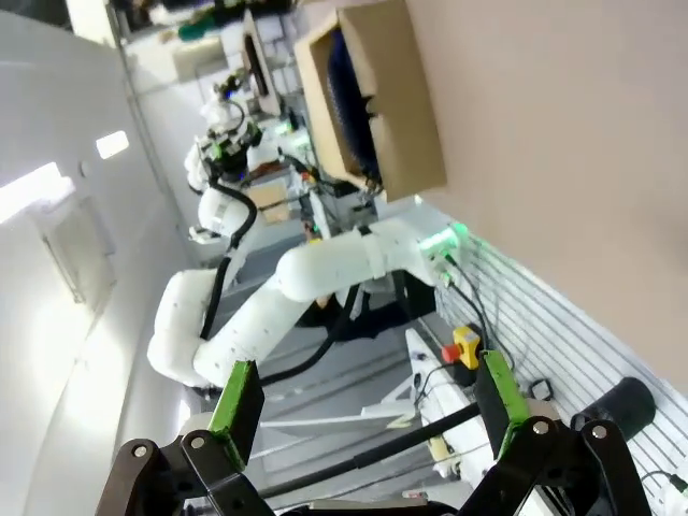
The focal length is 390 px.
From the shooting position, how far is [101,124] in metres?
3.437

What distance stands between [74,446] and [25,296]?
944 millimetres

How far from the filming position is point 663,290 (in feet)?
0.677

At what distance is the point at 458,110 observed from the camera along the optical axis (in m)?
0.391

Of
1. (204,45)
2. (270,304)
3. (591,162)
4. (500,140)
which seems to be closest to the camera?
(591,162)

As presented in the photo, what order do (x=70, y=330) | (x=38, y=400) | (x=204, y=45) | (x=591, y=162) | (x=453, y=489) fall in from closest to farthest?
(x=591, y=162) < (x=453, y=489) < (x=38, y=400) < (x=70, y=330) < (x=204, y=45)

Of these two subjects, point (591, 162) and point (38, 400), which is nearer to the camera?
point (591, 162)

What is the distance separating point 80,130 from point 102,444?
2.735 metres

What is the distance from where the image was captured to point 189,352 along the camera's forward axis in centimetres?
79.6

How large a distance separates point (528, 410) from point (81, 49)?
4.775 meters

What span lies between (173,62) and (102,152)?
2.097 m

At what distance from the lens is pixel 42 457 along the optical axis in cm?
145.2

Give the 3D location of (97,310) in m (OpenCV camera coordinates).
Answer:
(-1.885, 0.338, 2.588)

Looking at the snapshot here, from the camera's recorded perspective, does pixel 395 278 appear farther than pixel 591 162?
Yes

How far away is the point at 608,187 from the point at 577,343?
15.25 inches

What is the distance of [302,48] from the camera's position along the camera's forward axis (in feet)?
1.922

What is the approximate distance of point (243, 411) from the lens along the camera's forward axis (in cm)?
11.2

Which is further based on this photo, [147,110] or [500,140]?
[147,110]

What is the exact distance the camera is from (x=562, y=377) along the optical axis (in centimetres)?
59.1

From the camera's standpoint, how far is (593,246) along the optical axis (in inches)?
10.63

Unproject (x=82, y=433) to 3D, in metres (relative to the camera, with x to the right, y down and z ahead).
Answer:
(-1.627, 1.045, 1.903)

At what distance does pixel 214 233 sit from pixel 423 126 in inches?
27.98

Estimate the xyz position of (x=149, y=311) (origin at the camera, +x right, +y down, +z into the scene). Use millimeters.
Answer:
(-1940, 454, 3600)
